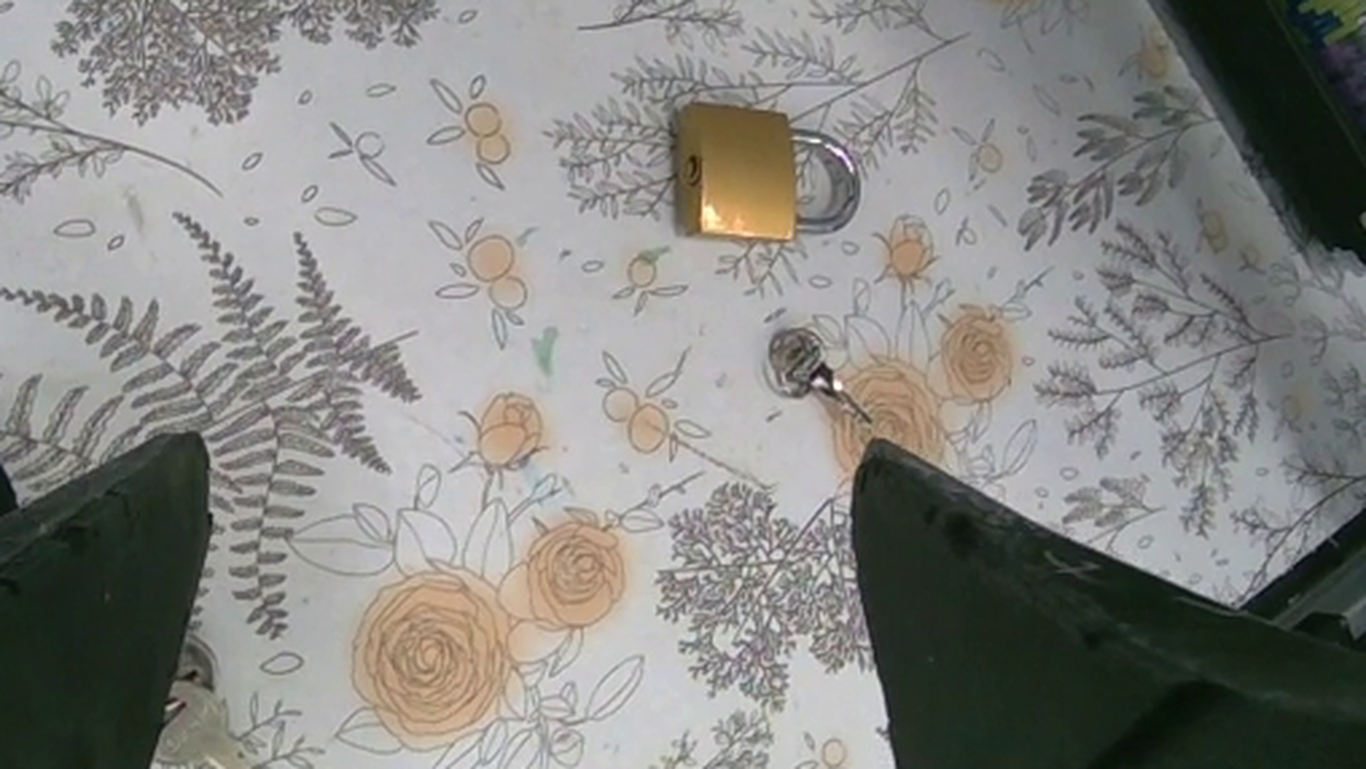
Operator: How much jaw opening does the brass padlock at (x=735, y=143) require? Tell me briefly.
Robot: roughly 1.4 inches
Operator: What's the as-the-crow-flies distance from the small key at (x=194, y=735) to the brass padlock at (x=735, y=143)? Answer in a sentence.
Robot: The distance is about 7.9 inches.
